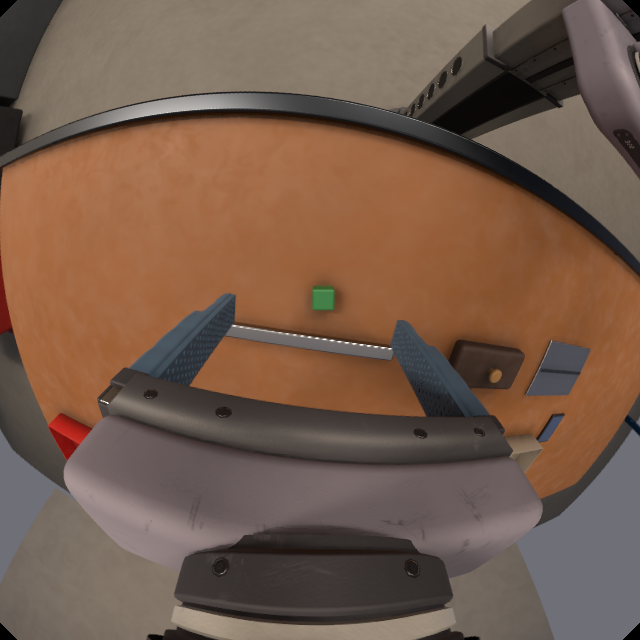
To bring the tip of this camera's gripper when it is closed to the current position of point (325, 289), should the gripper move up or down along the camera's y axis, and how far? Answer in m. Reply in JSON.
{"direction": "up", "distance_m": 0.035}

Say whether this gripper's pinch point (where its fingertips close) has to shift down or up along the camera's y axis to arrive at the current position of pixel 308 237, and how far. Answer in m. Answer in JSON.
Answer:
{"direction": "up", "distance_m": 0.096}

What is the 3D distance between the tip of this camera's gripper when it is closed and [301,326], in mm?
132

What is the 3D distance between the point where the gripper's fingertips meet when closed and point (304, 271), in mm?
120

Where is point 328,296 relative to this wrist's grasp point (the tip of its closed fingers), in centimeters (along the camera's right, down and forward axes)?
(1.3, -2.7, 9.3)

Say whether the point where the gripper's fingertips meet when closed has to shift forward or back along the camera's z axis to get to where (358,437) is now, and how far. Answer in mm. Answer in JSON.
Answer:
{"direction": "back", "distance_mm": 140}

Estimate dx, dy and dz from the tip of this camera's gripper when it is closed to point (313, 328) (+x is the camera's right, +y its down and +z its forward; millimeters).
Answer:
(-5, 10, 131)

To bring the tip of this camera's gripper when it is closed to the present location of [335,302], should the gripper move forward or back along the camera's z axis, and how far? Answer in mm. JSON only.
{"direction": "forward", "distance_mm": 119}

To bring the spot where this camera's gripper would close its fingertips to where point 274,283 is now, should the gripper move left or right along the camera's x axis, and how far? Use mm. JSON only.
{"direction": "left", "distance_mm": 52}

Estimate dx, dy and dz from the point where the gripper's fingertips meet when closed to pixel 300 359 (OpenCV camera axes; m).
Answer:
(-0.023, 0.053, 0.148)

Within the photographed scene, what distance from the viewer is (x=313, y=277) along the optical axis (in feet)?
1.034

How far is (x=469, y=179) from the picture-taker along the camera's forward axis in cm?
26.7

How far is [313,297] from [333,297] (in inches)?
0.90

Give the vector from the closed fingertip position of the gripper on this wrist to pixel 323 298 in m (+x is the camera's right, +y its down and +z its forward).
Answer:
(0.007, -0.025, 0.094)

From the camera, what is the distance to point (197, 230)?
0.291m

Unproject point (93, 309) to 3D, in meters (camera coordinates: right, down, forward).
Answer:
(-0.372, -0.017, 0.325)

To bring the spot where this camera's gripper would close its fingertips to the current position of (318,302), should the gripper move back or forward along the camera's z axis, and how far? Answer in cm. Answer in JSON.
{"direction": "forward", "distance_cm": 9.5}

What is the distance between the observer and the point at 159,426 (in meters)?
0.057

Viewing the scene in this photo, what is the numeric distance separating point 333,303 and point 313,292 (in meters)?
0.026

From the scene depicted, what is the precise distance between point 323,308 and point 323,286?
0.087 ft
